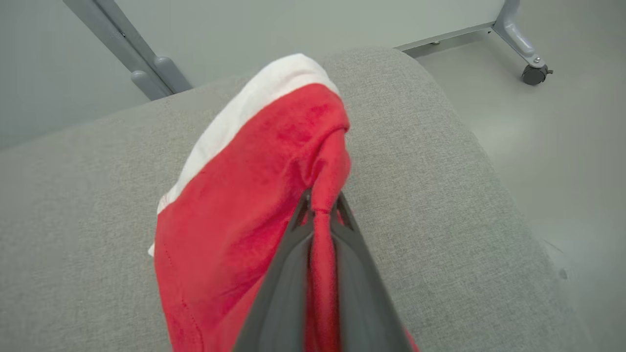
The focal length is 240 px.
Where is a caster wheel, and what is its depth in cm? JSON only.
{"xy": [536, 73], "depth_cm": 63.7}
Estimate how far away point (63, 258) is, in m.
0.183
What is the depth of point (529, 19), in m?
0.754
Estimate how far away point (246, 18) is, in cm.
48.6
